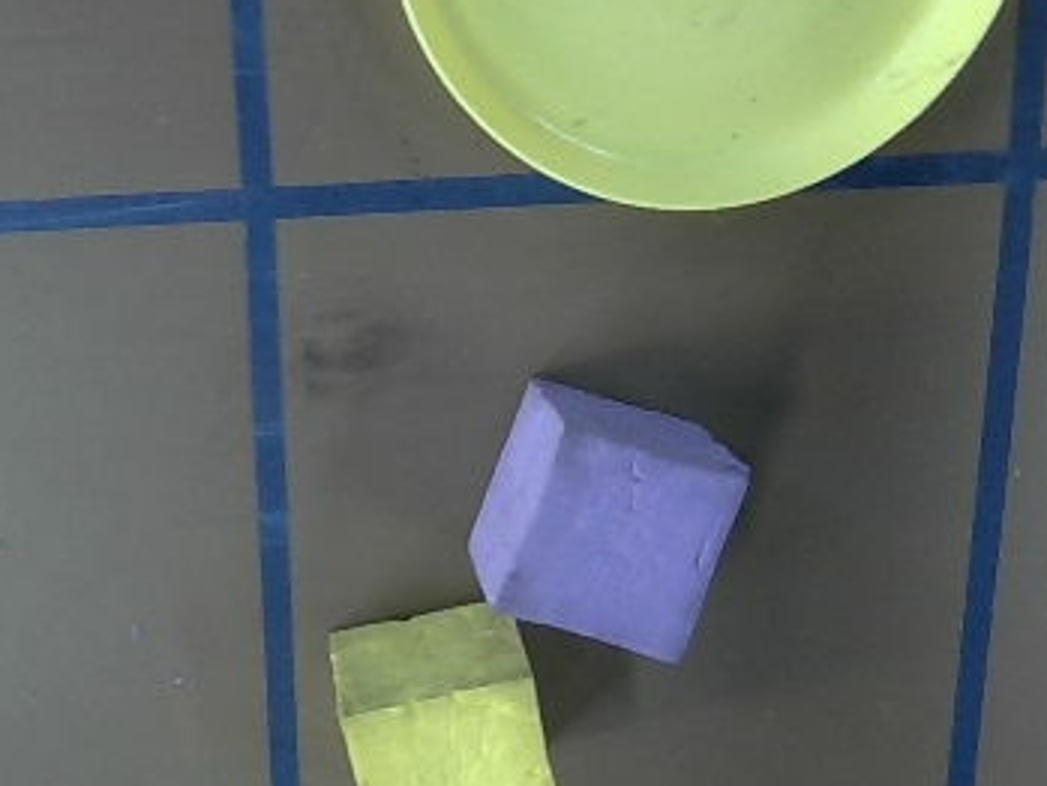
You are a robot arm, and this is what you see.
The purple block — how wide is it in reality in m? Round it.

about 0.07 m

